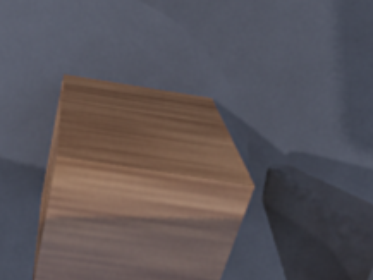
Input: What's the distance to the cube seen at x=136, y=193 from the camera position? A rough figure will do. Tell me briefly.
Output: 4 in.
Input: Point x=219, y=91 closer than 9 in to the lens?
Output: yep
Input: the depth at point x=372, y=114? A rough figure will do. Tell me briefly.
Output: The camera is 5 in from point x=372, y=114.
